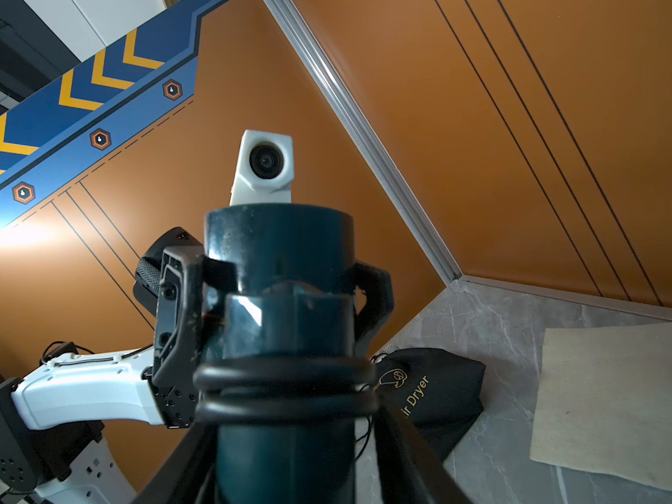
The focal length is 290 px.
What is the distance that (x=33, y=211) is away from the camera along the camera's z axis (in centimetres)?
57.1

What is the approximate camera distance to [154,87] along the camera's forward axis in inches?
25.00

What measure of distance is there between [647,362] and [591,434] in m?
0.12

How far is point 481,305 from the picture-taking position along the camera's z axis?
684 mm

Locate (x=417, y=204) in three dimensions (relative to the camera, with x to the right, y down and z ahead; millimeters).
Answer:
(214, -121, 816)

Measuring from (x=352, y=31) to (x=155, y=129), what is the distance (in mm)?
491

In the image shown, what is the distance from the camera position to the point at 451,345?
2.079ft

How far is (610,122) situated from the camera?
392mm

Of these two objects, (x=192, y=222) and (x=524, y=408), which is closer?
(x=524, y=408)

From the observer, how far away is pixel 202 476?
2.52 inches

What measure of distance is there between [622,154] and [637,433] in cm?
30.0

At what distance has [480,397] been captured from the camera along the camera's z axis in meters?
0.51

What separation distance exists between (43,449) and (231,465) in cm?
40.9

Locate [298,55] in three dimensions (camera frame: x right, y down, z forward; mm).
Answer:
(-101, -476, 739)

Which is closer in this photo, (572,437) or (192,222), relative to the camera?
(572,437)

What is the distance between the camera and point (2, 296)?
0.56 meters

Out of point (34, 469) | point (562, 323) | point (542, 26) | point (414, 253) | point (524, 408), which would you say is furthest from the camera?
point (414, 253)
